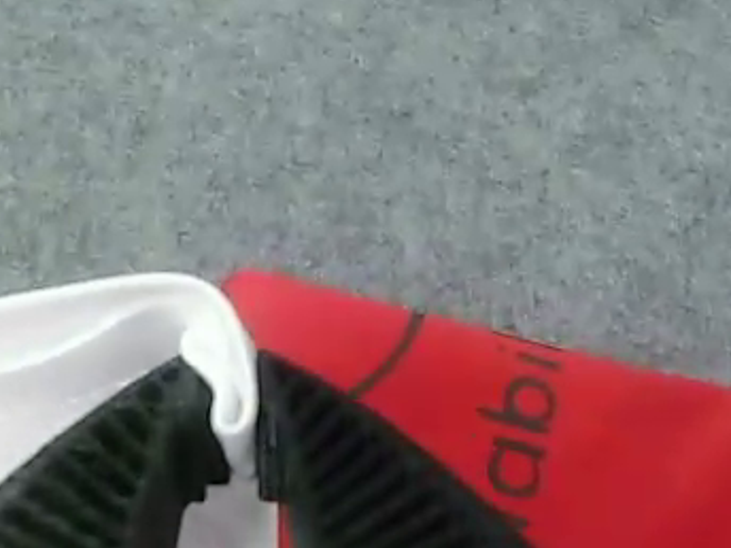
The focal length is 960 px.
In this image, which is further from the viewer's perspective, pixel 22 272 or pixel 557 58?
pixel 557 58

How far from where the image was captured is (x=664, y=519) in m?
0.220

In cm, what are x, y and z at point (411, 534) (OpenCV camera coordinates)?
(0.5, 2.6, 9.9)

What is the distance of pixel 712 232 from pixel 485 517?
204mm

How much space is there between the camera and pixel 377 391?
0.221 metres

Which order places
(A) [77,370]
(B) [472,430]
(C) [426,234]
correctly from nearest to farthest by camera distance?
(A) [77,370], (B) [472,430], (C) [426,234]

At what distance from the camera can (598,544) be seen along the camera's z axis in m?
0.216

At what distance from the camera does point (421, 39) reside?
0.289m

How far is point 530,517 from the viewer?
217 millimetres

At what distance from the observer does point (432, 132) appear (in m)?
0.275

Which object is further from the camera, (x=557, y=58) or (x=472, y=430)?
(x=557, y=58)

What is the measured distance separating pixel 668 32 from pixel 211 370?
0.231m

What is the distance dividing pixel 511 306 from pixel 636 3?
0.121 m

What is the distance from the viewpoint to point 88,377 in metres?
0.159

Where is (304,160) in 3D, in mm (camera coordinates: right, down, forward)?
(-16, -31, 262)

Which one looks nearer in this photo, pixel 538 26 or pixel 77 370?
pixel 77 370

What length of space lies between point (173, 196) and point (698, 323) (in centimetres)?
14.4

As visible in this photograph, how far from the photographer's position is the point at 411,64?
284mm

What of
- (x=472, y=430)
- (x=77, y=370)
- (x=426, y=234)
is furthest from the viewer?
(x=426, y=234)

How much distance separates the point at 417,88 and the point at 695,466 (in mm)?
126

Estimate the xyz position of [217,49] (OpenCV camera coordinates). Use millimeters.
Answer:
(-42, -64, 271)

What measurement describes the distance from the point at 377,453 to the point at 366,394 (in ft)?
0.356

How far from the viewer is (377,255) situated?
0.254 metres
